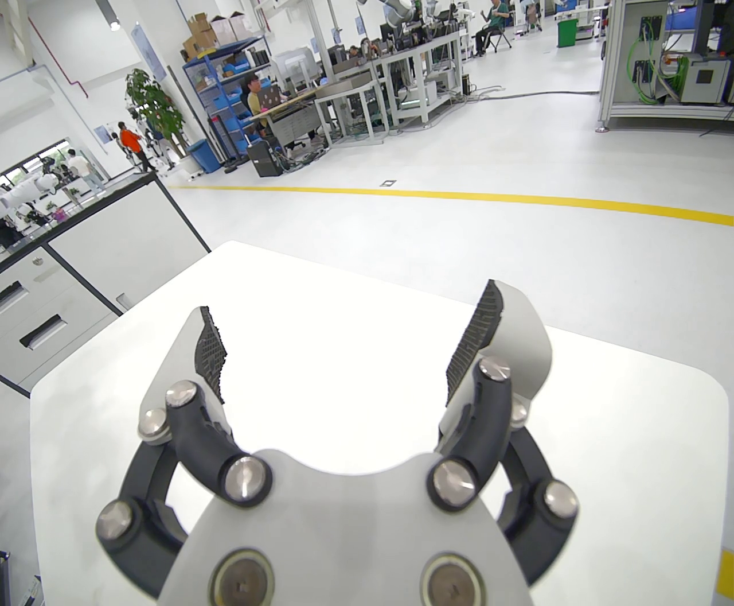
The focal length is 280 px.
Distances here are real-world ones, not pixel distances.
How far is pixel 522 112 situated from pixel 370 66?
181.0cm

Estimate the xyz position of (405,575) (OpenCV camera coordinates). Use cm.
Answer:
(0.9, 5.2, 4.7)

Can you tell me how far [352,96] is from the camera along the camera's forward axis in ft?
11.877

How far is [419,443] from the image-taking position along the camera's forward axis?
280 mm

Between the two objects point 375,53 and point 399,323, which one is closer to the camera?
point 399,323

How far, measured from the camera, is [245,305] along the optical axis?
56.2cm

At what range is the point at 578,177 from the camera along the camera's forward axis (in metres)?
1.668

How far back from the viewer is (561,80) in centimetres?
329.8

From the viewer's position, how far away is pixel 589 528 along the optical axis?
0.630 ft

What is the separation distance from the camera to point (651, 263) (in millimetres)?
1067

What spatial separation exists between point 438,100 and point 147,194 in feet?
11.919

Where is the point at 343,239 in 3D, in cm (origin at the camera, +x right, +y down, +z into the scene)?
(-9.5, -35.5, 191.3)

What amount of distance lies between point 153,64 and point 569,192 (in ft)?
19.148

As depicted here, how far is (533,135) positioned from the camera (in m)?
2.323

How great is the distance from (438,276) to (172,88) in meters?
5.322

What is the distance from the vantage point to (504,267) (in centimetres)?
130.9

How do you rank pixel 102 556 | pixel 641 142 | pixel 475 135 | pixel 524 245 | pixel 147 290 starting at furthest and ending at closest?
pixel 475 135 → pixel 641 142 → pixel 524 245 → pixel 147 290 → pixel 102 556

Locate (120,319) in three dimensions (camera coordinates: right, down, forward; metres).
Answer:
(-0.587, 0.072, 0.665)

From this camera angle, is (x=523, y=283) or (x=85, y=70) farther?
(x=85, y=70)

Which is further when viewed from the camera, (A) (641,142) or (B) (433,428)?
(A) (641,142)

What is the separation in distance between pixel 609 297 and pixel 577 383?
1084 mm

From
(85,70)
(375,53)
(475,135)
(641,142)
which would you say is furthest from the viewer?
(85,70)
